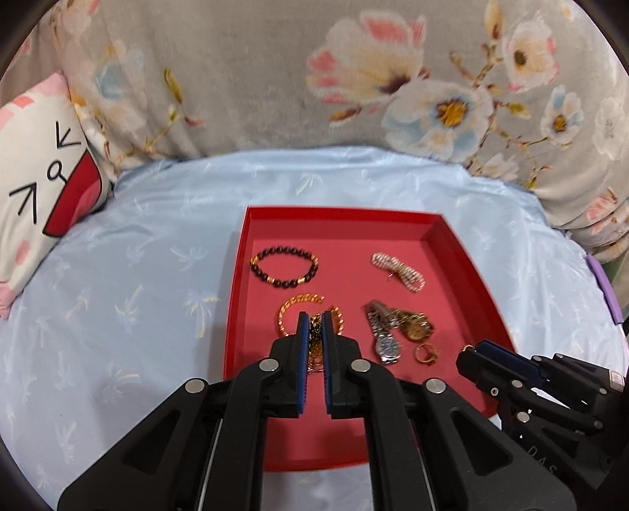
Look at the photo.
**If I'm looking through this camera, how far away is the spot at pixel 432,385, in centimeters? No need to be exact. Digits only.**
6

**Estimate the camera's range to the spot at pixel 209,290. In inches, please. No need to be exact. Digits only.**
9

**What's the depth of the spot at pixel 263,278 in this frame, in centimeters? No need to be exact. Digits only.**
24

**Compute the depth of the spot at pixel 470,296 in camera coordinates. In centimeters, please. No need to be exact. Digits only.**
22

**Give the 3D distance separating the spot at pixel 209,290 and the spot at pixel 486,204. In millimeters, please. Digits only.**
470

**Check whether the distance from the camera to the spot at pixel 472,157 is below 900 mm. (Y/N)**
Y

